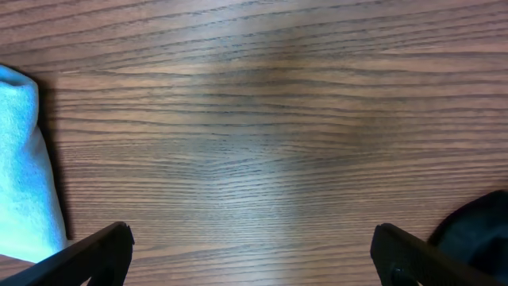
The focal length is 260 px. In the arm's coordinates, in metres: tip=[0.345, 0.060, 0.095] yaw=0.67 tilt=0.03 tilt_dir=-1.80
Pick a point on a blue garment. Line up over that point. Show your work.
Blue garment: pixel (32, 229)
Where the gripper would land: (255, 129)
Offset right in the picture: about -0.177 m
Offset up in the picture: about -0.080 m
Picture right, in the arm's axes = (cos(yaw), sin(yaw)) = (cos(0.67), sin(0.67)) = (0.784, 0.621)
Picture up, in the arm's axes = (-sin(yaw), cos(yaw)) = (-0.621, 0.784)
Move = offset right * picture right + offset up * picture up = -0.177 * (0.784, 0.621) + (-0.080) * (-0.621, 0.784) = (-0.089, -0.173) m
New position = tip + move = (0.345, 0.060) + (-0.089, -0.173) = (0.256, -0.113) m
Length of the move = sqrt((-0.089)^2 + (-0.173)^2) = 0.195 m
Already lined up (within 0.02 m)? 0.195 >= 0.02, so no
